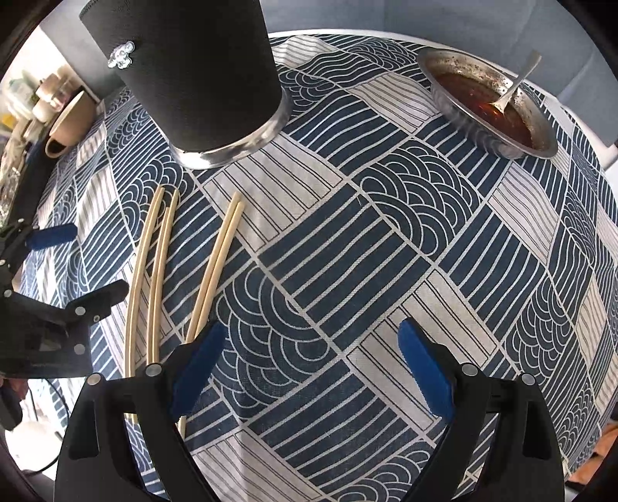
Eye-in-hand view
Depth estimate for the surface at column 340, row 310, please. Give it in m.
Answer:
0.129
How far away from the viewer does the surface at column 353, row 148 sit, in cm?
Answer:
15.8
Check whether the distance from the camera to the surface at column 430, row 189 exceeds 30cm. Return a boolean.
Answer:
False
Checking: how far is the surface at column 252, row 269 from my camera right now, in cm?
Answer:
14.1
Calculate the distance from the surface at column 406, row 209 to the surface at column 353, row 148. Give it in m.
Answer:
0.059
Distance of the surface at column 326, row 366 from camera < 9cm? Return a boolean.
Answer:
False
